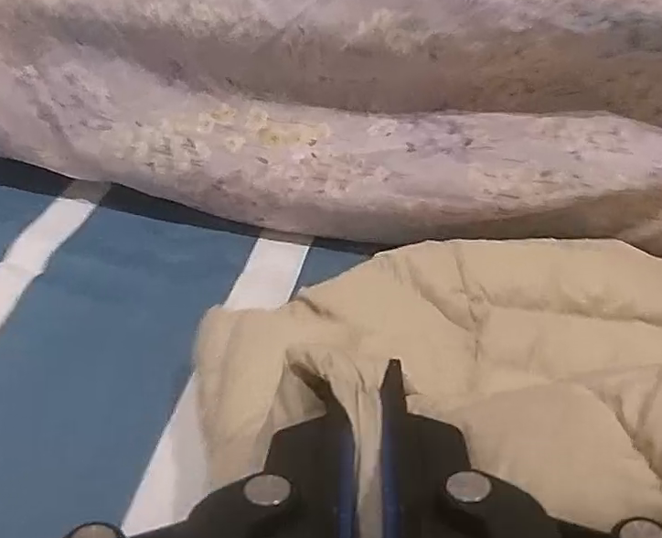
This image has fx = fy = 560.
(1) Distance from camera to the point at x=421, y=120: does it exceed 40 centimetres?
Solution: No.
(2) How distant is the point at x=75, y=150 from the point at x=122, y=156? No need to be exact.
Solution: 3 centimetres.
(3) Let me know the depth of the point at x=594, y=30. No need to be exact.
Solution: 23 centimetres.
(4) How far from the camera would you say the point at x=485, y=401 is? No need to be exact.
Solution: 15 centimetres.
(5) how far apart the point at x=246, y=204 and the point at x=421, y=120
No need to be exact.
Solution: 10 centimetres.
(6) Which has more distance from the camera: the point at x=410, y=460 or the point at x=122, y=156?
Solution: The point at x=122, y=156.
